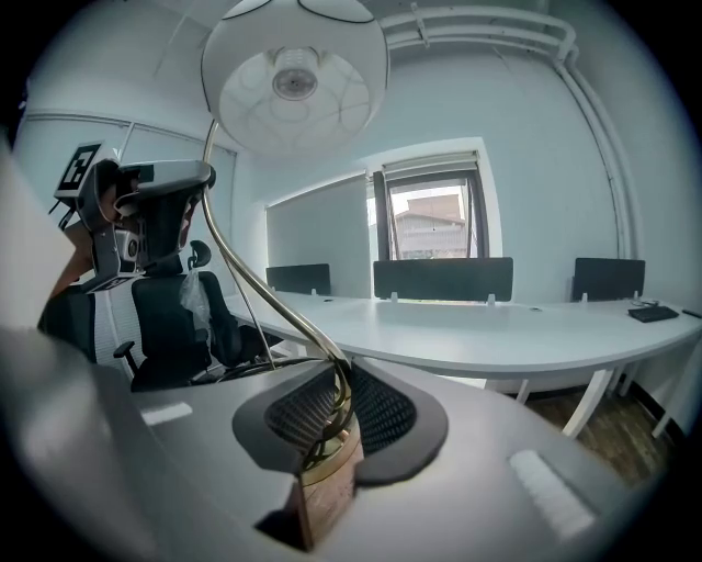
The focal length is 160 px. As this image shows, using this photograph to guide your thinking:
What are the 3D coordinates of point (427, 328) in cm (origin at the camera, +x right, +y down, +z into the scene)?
(27.6, 17.9, 55.8)

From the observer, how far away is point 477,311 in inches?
25.95

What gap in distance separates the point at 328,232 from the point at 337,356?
135.0 centimetres

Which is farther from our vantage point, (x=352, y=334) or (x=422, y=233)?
(x=422, y=233)

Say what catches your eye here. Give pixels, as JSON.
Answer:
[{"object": "shade", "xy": [294, 71]}]

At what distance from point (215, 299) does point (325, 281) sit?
0.74 m

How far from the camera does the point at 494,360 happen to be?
30.9 cm

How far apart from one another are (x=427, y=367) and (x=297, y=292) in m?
1.19

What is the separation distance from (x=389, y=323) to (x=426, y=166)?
3.625ft

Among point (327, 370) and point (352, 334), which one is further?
point (352, 334)

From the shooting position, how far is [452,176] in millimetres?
974

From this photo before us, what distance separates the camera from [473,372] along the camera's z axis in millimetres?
318

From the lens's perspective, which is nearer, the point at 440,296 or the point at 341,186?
the point at 440,296

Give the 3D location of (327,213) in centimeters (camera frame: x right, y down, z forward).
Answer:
(-20.2, -56.2, 135.0)

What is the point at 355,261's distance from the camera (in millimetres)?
1282

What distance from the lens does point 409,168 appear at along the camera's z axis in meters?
1.03

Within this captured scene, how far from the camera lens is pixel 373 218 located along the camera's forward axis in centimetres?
126.8

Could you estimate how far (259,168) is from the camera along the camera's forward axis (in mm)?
1518
